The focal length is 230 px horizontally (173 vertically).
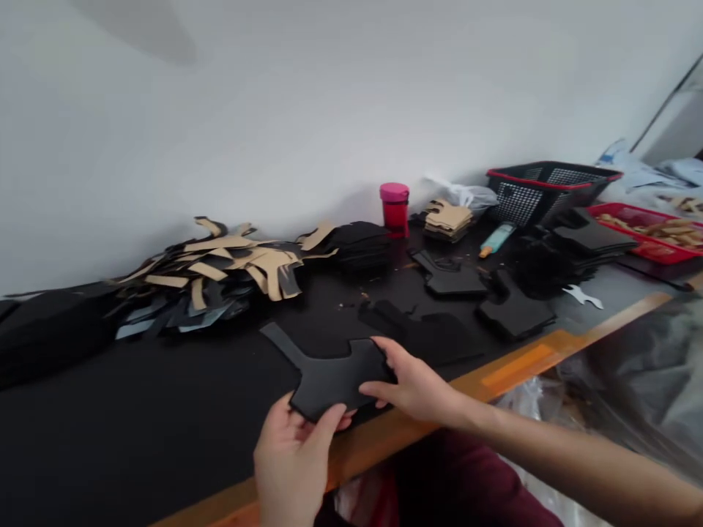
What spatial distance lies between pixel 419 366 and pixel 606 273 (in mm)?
562

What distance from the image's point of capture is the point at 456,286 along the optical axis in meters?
0.435

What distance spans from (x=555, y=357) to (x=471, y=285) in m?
0.194

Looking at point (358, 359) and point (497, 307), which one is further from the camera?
point (497, 307)

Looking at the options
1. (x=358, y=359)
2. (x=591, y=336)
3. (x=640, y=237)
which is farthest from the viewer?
(x=640, y=237)

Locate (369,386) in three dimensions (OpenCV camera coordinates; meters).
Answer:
(0.021, 0.186, 0.261)

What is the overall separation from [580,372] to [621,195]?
85.9 cm

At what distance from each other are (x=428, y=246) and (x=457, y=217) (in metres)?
0.131

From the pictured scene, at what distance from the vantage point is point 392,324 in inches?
14.78

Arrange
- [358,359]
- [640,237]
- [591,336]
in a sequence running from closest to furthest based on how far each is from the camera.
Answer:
[358,359]
[591,336]
[640,237]

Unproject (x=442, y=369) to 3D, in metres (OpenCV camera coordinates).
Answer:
(0.127, 0.195, 0.302)

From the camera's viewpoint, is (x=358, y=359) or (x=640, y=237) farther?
(x=640, y=237)

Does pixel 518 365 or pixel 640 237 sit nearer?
pixel 518 365

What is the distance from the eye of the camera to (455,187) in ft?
2.107

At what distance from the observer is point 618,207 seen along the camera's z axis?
589 mm

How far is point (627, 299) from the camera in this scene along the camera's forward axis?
1.235 ft

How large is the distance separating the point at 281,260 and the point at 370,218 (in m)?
0.328

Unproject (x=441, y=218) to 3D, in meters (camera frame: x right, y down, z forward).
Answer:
(0.246, -0.165, 0.592)

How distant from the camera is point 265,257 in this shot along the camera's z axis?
49.7 cm

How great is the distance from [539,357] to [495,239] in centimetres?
38.6

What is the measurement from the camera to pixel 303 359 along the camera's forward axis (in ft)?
0.920

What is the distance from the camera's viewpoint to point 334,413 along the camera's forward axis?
0.243m

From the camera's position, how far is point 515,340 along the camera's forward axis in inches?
13.06
